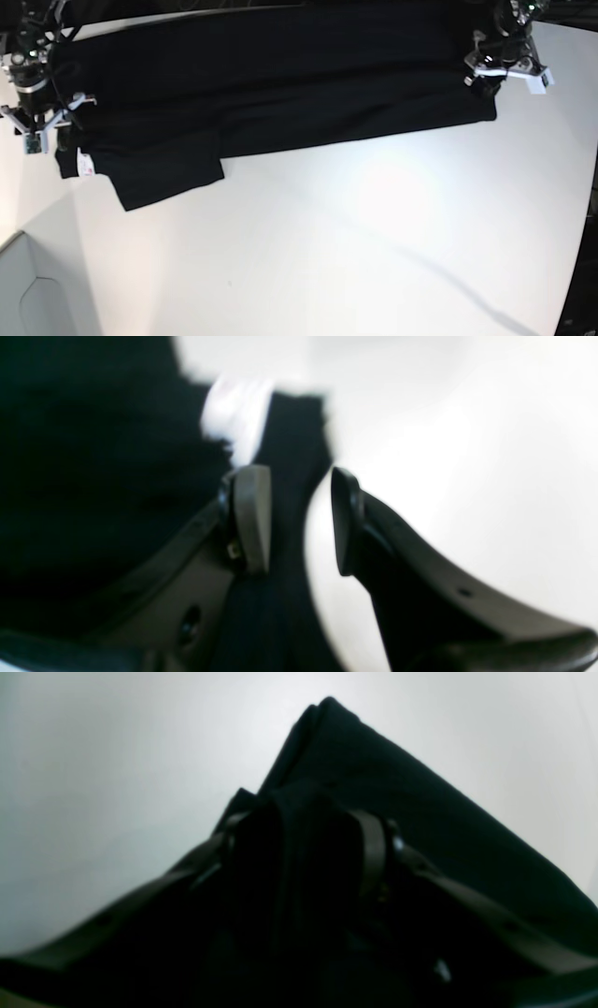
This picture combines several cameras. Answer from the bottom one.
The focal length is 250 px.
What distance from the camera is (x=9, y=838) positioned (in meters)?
0.12

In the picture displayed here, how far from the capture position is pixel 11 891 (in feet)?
0.41

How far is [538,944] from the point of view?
51mm
